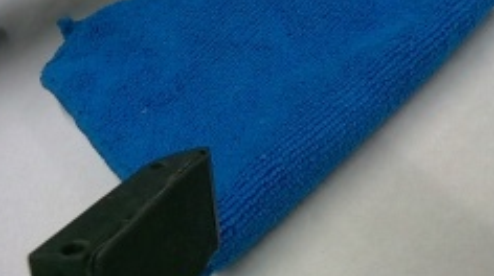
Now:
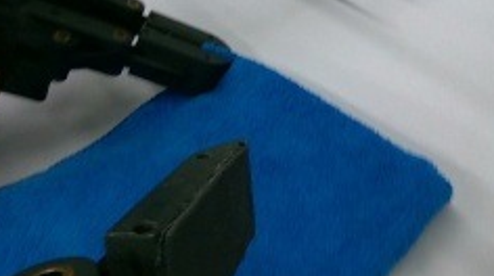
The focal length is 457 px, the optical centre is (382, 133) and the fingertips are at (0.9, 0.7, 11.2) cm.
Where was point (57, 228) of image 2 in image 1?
[154, 29]
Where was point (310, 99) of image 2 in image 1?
out of view
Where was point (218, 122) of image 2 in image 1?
out of view
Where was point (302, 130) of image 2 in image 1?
out of view
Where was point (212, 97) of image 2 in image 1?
out of view
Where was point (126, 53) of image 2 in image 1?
out of view
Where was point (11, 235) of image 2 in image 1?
[114, 39]
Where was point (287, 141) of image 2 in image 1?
out of view
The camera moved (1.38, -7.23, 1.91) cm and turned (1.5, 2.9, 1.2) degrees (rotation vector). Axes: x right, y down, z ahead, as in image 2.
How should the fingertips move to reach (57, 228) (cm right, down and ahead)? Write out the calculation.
In image 1: (154, 29)
Lens distortion: small
Without the rotation = (154, 29) rotated by (-1.5, -2.9, -1.2) degrees = (124, 44)
Disparity in y = 44 − 228 = -184 px
Pixels from centre = 44 − 133 = -89 px
Depth = (focal length × move down − pixels from centre × move ahead) ÷ disparity = (457 × (-7.23) − (-89) × 1.91) ÷ (-184) = (-3304.11 − (-169.99)) ÷ (-184) = -3134.12 ÷ (-184) = 17.0 cm
Right of the camera = (x − centre x) × depth ÷ focal length = (57 − 382) × 17.0 ÷ 457 = -12.1 cm
Down from the camera = (y − centre y) × depth ÷ focal length = (228 − 133) × 17.0 ÷ 457 = 3.5 cm
From the fingertips = (right, down, depth) − fingertips = (-12.1, 3.5, 17.0) − (0.9, 0.7, 11.2) = (-13.0, 2.8, 5.8) cm
Would the fingertips close on that exact spot? no
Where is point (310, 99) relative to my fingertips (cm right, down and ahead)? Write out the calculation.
In image 1: out of view, so can't triangulate
Estimated depth ≈ 19.5 cm
Right of the camera = (x − centre x) × depth ÷ focal length = (310 − 382) × 19.5 ÷ 457 = -3.1 cm
Down from the camera = (y − centre y) × depth ÷ focal length = (99 − 133) × 19.5 ÷ 457 = -1.5 cm
From the fingertips = (right, down, depth) − fingertips = (-3.1, -1.5, 19.5) − (0.9, 0.7, 11.2) = (-4.0, -2.2, 8.3) cm
Would the fingertips close on that exact spot? no
